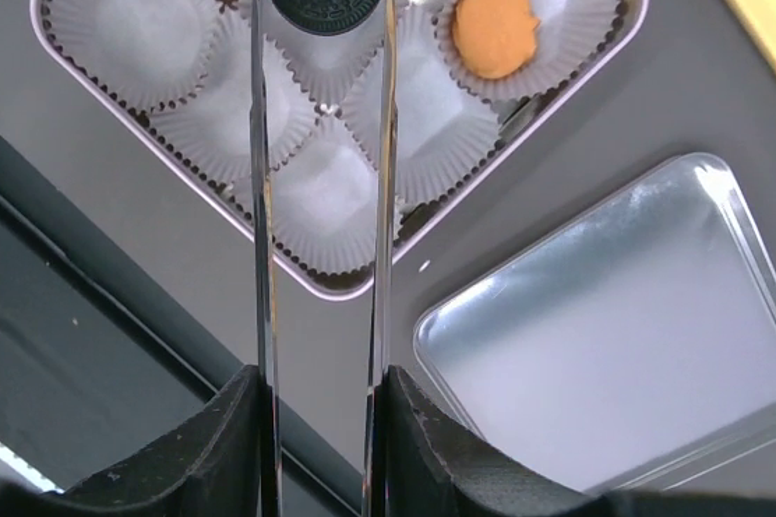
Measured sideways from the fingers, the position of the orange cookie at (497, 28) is 7.5 cm right.
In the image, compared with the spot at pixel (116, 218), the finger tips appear lower.
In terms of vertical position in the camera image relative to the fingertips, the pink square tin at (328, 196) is further up.
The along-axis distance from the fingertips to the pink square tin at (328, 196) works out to 13.4 cm.
